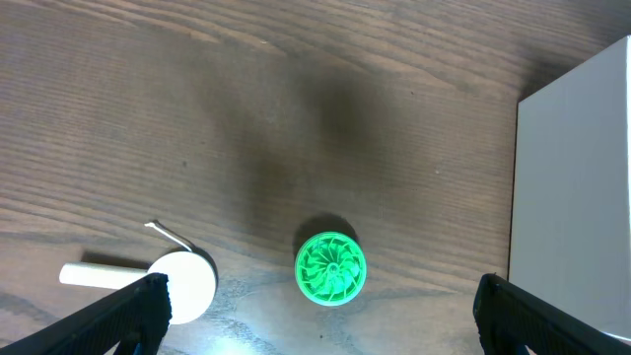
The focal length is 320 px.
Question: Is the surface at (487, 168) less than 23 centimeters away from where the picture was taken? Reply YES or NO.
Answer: NO

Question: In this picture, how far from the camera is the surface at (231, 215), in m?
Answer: 0.253 meters

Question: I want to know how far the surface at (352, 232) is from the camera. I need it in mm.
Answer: 260 millimeters

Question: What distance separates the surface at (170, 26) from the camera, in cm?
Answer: 28.2 centimeters

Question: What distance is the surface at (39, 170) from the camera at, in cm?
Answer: 24.5 centimeters

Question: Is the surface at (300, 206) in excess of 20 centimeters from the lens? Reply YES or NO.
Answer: YES

